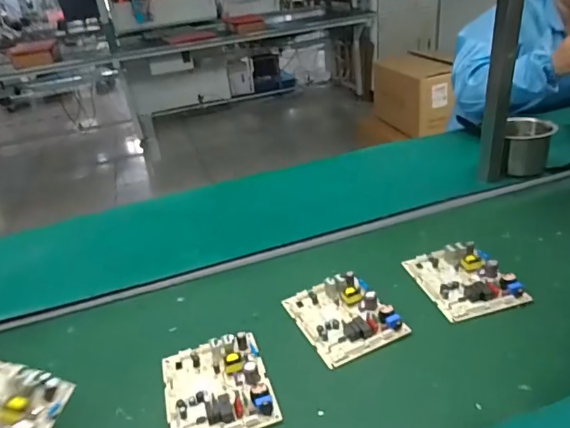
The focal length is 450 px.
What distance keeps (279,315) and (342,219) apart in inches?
16.91

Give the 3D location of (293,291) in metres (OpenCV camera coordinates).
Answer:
(0.012, 0.116, 0.687)

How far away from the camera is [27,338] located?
2.159 ft

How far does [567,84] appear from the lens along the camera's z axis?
132.3 cm

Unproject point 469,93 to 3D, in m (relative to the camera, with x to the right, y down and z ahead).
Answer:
(0.478, -0.312, 1.182)

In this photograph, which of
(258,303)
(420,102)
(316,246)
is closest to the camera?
(258,303)

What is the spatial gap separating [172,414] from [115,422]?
0.217ft

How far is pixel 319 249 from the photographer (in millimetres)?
771

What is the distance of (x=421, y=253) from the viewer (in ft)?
2.393

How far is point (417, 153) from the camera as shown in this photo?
3.741 feet

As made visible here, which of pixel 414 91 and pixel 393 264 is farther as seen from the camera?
pixel 414 91

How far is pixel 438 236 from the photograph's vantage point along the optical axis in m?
0.773

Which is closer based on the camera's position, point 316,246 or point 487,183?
point 316,246

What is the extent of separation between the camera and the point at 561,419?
1.366 feet

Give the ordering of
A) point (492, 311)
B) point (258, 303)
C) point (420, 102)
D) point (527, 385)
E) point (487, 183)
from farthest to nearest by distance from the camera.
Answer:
point (420, 102), point (487, 183), point (258, 303), point (492, 311), point (527, 385)

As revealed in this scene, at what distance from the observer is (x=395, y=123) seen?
2408mm

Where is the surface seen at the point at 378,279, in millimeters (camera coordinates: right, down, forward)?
(144, 99, 695)

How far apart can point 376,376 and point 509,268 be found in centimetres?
30.1

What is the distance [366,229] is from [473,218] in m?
0.195

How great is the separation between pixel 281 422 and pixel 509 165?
707mm

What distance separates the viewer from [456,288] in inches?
25.10

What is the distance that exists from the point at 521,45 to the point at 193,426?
1244 mm
